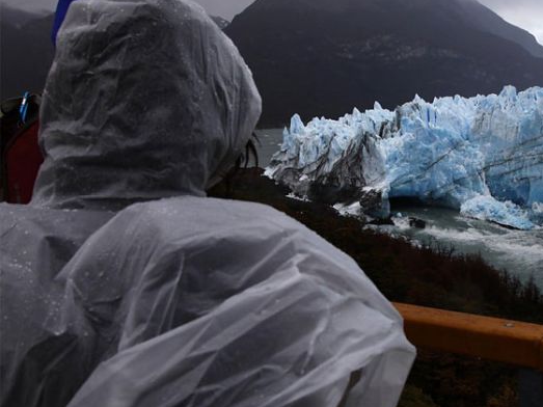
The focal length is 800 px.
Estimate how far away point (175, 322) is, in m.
0.933
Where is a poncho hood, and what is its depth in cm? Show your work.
Pixel: (140, 102)
Edge pixels: (68, 206), (202, 10)
Size in the image = √((202 − 68)² + (206 − 10)²) = 237 px
Actual size ≈ 31.0 cm
Depth = focal length × actual size / size in the image = 800 × 31.0 / 237 = 104.6 cm
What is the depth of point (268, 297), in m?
0.926
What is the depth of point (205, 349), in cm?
91.3
